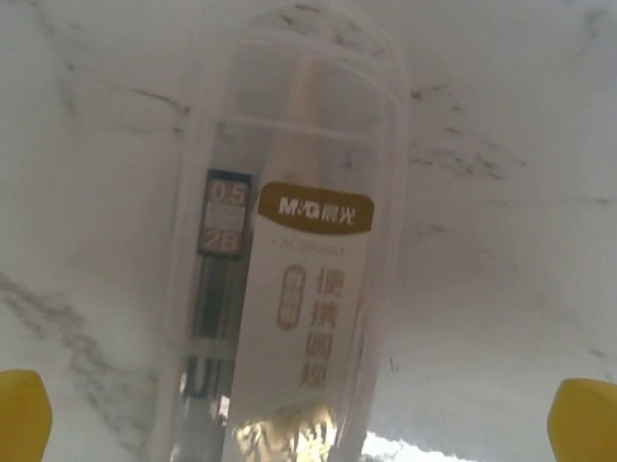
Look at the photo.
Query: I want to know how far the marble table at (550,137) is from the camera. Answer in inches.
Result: Maybe 4.4 inches.
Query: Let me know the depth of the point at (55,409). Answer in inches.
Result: About 4.5 inches.
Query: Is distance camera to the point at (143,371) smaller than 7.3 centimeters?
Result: no
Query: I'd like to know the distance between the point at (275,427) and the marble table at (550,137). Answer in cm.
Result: Straight line: 8.8 centimeters.
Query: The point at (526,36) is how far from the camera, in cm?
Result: Approximately 10.9 centimeters.
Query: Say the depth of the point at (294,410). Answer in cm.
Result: Maybe 10.0 centimeters.
